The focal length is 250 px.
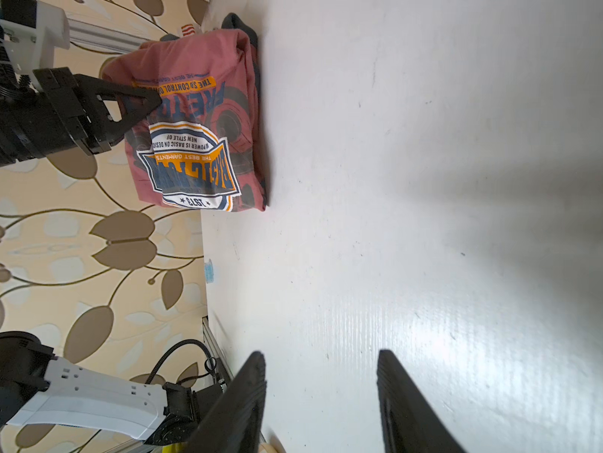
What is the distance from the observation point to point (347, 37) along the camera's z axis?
17.2 centimetres

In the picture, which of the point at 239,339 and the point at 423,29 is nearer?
the point at 423,29

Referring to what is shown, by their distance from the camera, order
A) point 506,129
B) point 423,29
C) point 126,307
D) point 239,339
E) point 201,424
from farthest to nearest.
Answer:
1. point 126,307
2. point 239,339
3. point 423,29
4. point 506,129
5. point 201,424

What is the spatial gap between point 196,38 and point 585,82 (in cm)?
34.8

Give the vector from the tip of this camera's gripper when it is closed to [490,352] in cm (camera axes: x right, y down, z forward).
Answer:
(8.2, 0.6, 1.7)

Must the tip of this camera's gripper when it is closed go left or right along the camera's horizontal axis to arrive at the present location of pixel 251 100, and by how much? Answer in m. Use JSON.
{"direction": "left", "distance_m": 0.063}

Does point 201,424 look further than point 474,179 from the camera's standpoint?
No

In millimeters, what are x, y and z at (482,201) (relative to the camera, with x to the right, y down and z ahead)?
(83, -10, 108)

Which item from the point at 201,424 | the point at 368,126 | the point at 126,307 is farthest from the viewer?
the point at 126,307

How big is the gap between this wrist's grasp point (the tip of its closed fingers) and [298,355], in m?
0.203

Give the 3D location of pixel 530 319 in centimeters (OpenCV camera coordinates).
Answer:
(9.4, 3.6, 9.8)

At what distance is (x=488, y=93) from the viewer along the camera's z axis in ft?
0.336

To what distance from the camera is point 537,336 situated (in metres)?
0.096

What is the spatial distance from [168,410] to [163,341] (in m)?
0.357

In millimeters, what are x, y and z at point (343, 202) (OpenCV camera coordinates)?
(33, -17, 192)

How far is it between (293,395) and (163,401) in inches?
13.41

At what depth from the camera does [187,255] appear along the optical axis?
819 millimetres

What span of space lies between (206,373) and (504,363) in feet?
2.953

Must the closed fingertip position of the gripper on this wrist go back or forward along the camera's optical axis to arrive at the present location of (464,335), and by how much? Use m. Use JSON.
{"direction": "forward", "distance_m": 0.027}

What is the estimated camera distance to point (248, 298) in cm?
41.7

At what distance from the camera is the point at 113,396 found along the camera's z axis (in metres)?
0.439

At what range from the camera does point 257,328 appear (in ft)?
1.276

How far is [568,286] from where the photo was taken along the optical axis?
86 mm

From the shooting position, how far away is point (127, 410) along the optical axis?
1.461 feet

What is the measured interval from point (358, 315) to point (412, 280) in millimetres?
59

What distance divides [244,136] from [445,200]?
237 millimetres
